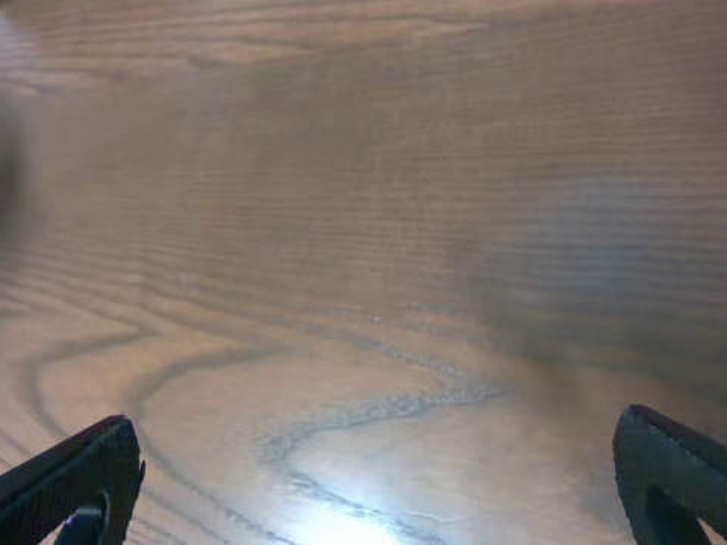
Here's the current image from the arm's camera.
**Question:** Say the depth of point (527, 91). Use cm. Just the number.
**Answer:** 22.9

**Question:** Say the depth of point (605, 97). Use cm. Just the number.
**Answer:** 21.3

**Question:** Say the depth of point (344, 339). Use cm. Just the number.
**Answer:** 22.8

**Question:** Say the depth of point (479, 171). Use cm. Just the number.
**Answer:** 22.7

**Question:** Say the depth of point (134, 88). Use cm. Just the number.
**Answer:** 35.6

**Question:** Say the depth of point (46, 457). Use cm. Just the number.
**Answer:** 7.7

